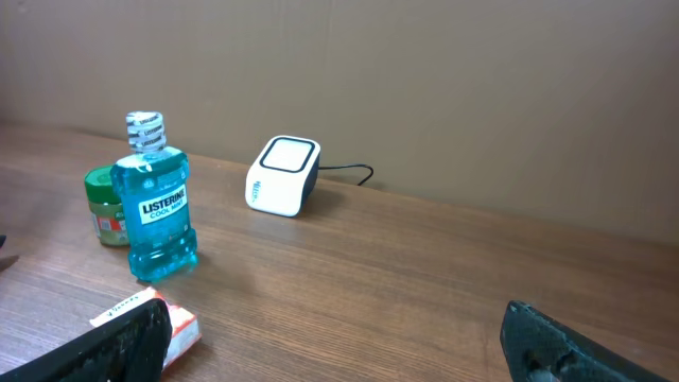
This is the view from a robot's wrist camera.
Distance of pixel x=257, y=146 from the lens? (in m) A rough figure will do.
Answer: 0.70 m or so.
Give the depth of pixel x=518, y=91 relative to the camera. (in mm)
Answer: Looks like 542 mm.
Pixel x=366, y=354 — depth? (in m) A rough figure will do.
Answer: Roughly 0.31 m.
